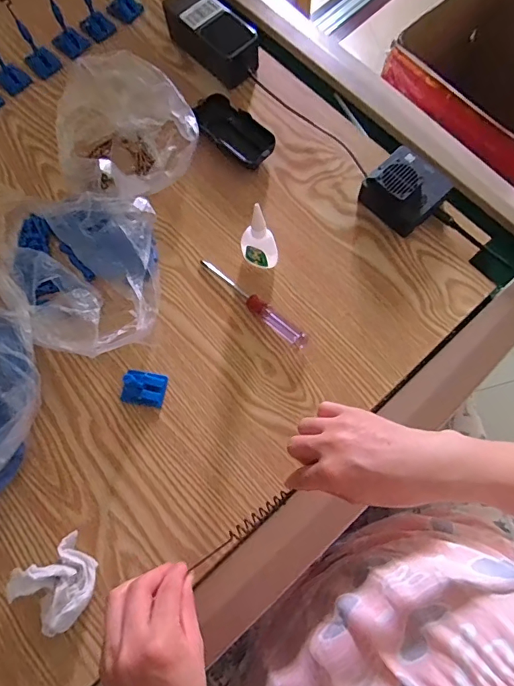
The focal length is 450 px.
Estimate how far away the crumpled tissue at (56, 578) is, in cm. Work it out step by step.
Edge pixels: (11, 603), (87, 553)
Actual span across the view ≈ 8.2 cm
Span in the image = √((87 − 11)² + (603 − 553)²) = 91 px
Distance = focal length × actual span / span in the image = 450 × 8.2 / 91 = 40.5 cm
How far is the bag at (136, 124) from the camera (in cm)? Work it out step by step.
Edge pixels: (125, 50), (125, 198)
Actual span across the view ≈ 17.3 cm
Span in the image = 198 − 50 = 148 px
Distance = focal length × actual span / span in the image = 450 × 17.3 / 148 = 52.6 cm
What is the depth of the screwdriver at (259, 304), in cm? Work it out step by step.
Edge pixels: (200, 260), (304, 345)
Actual span across the view ≈ 14.7 cm
Span in the image = √((304 − 200)² + (345 − 260)²) = 134 px
Distance = focal length × actual span / span in the image = 450 × 14.7 / 134 = 49.4 cm
